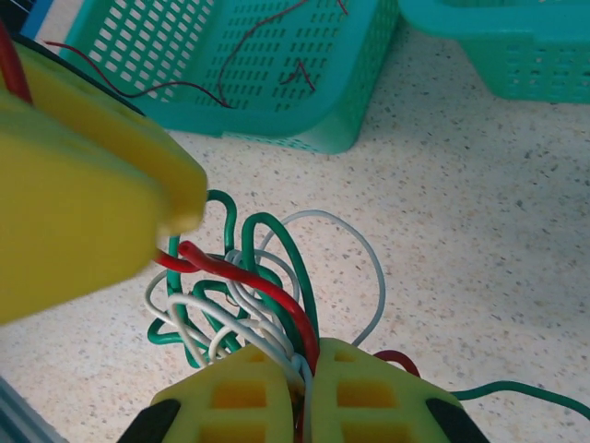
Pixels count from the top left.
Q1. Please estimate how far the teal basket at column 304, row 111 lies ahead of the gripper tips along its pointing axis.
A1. 10.4 cm.

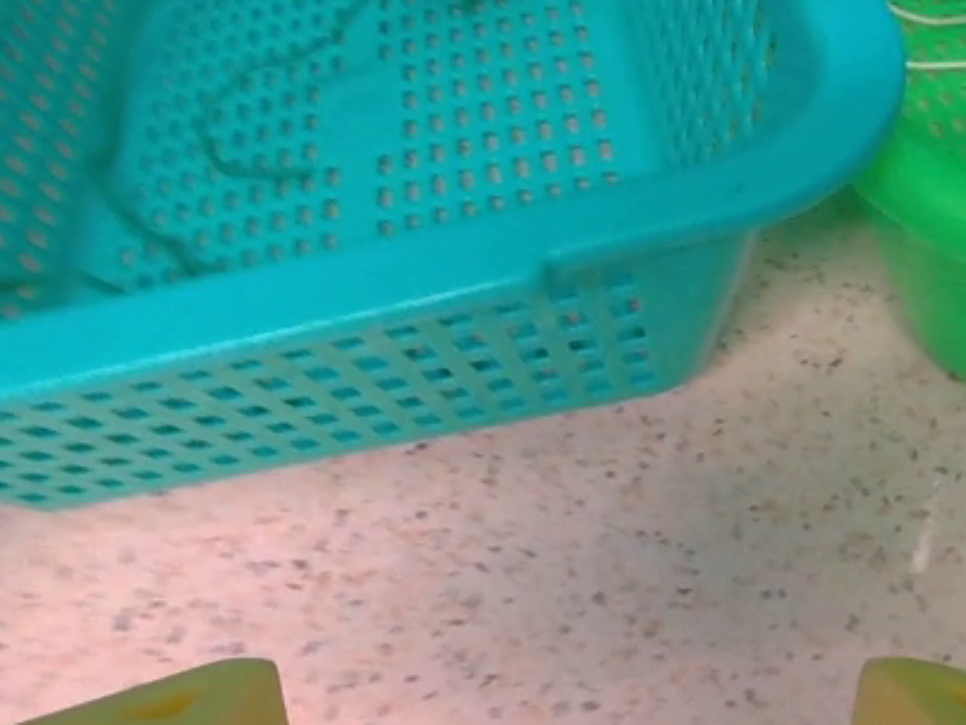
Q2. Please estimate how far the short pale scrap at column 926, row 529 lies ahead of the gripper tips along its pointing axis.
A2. 10.8 cm.

